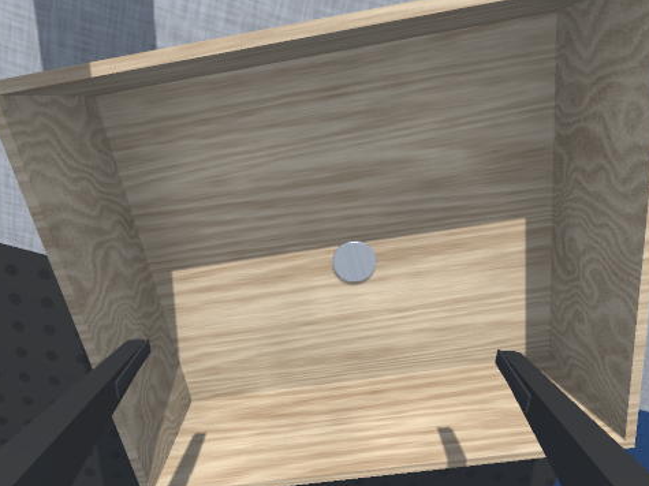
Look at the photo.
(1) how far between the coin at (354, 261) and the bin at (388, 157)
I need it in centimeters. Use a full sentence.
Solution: As the crow flies, the coin at (354, 261) to the bin at (388, 157) is 5.4 centimetres.
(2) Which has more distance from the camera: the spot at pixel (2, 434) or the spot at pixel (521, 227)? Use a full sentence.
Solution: Of the spot at pixel (521, 227) and the spot at pixel (2, 434), the one with the larger depth is the spot at pixel (2, 434).
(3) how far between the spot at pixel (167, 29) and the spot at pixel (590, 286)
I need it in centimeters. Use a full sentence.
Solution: From the spot at pixel (167, 29) to the spot at pixel (590, 286) it is 21.6 centimetres.
